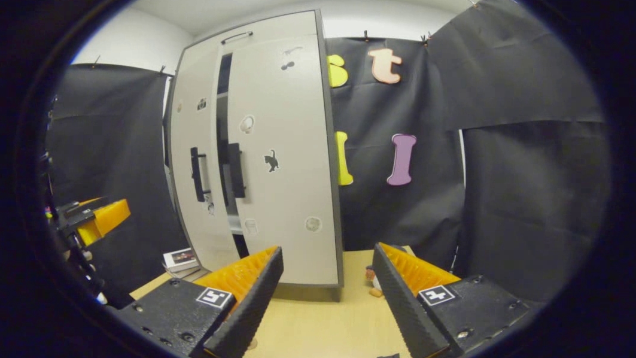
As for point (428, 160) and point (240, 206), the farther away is point (428, 160).
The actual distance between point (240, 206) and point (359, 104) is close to 78.5 centimetres.
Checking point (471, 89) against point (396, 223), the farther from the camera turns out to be point (396, 223).
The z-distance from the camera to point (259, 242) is 48.5 centimetres.
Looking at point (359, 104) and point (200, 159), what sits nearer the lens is point (200, 159).
